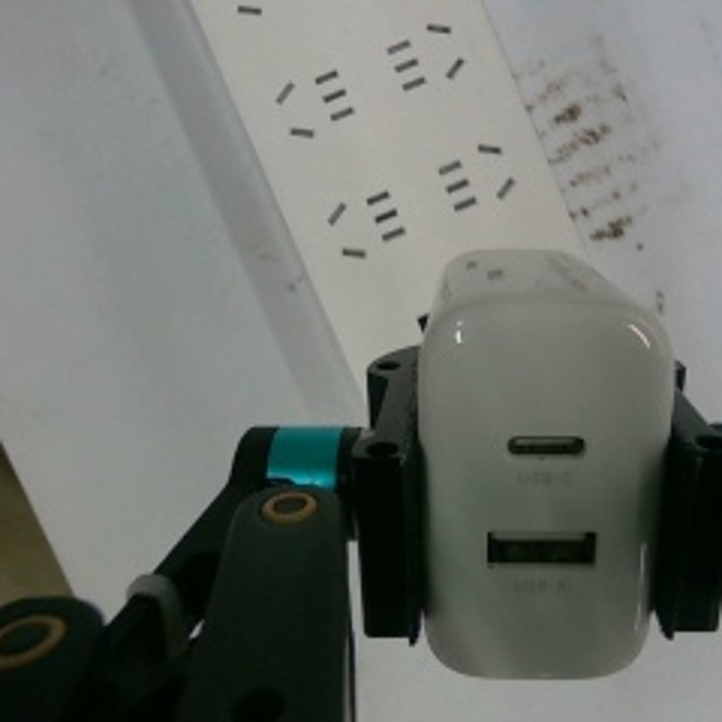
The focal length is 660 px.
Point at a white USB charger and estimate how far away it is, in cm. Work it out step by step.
Location: (539, 464)
Opposite edges: (425, 464), (660, 464)
Span in pixels = 660 − 425 = 235 px
True span ≈ 2.9 cm
Depth = focal length × true span / span in pixels = 660 × 2.9 / 235 = 8.1 cm
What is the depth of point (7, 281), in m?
0.235
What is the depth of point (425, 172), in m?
0.210
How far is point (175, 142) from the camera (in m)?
0.235
